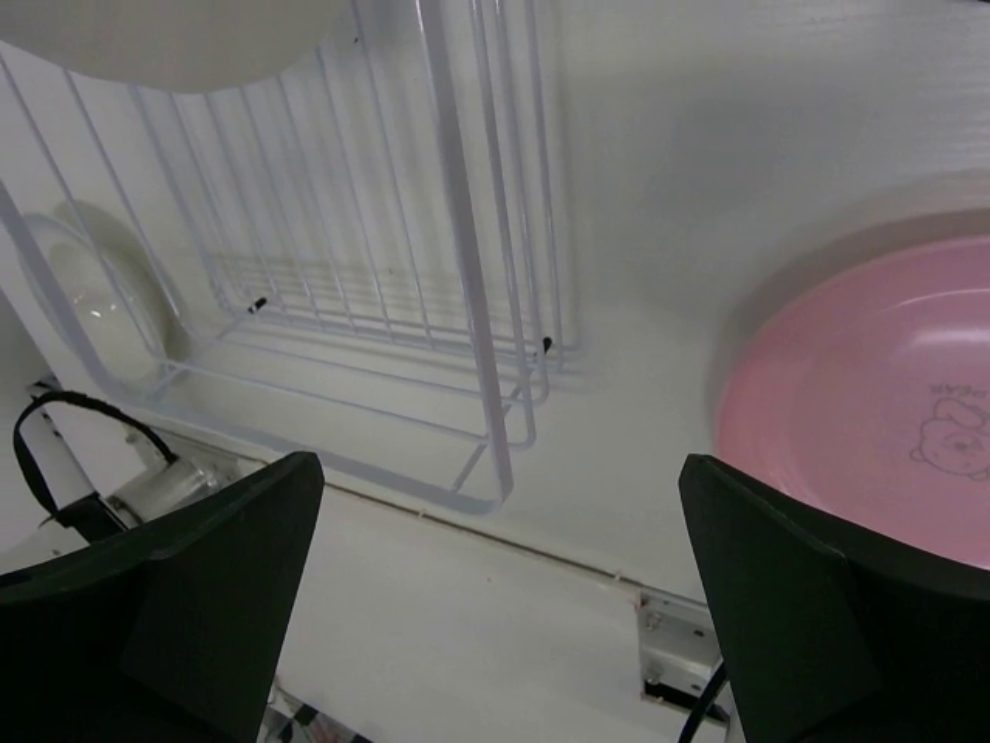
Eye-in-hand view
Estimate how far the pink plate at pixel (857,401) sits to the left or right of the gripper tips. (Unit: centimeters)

My estimate is 15.8 cm to the right.

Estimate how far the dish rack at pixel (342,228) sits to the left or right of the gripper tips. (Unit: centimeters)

My estimate is 9.4 cm to the left.

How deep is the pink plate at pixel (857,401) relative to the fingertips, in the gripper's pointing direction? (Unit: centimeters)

It's 8.3 cm.

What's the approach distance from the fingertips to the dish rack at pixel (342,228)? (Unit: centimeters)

Roughly 22.9 cm.

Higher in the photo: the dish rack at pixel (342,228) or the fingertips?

In the photo, the dish rack at pixel (342,228) appears higher than the fingertips.

